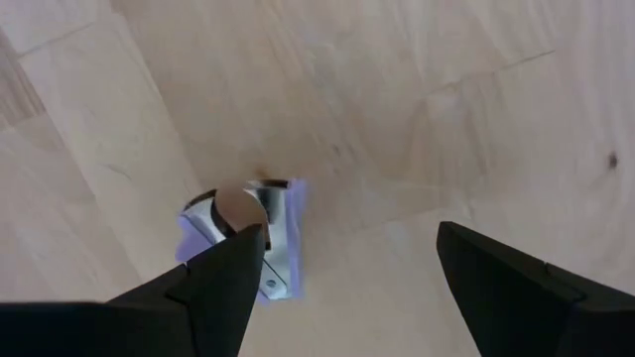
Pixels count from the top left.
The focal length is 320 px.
(1) Determine whether pixel (401,54) is located at a distance greater than 7 cm from the camera. (yes/no)
Solution: Yes.
(2) Can you tell how far pixel (586,239) is from the camera?
Solution: The depth at pixel (586,239) is 13.0 cm.
(3) How far apart, point to point, are pixel (476,339) and pixel (439,140)?
Solution: Measured in 3D, the distance from pixel (476,339) to pixel (439,140) is 7.0 cm.
(4) From the viewpoint of this shot, is pixel (319,321) under 20 cm away? (yes/no)
Solution: Yes.
(5) If I'm looking through this camera, how far away is pixel (439,140)?
Solution: The range from the camera to pixel (439,140) is 12.4 cm.
(6) From where this photo was taken, how far away is pixel (476,339)?
Solution: Pixel (476,339) is at a depth of 8.6 cm.
(7) How far into the scene is pixel (63,137), counting from the camera?
Solution: Looking through the camera, pixel (63,137) is about 13.5 cm away.
(8) Tell me the distance from the viewpoint to pixel (272,82).
Solution: Seen from the camera, pixel (272,82) lies at a depth of 12.3 cm.
